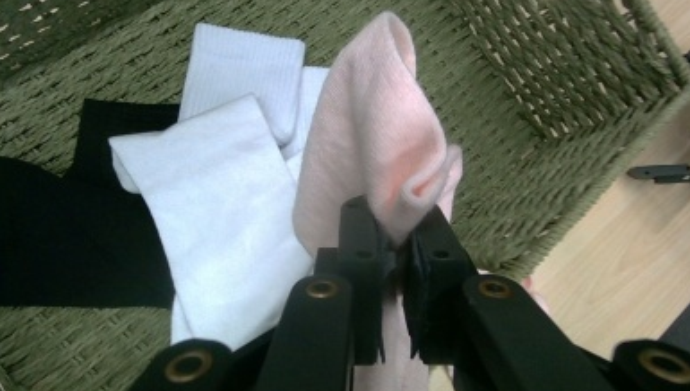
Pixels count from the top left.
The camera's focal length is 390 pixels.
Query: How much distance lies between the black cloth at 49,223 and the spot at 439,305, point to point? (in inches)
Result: 8.7 inches
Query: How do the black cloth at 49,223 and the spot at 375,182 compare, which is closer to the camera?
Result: the spot at 375,182
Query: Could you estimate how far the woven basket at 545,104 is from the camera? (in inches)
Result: 11.3 inches
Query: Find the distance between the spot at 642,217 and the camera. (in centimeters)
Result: 33.9 centimeters
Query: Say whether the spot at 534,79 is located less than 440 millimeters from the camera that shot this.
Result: yes
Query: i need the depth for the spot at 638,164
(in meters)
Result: 0.345 meters
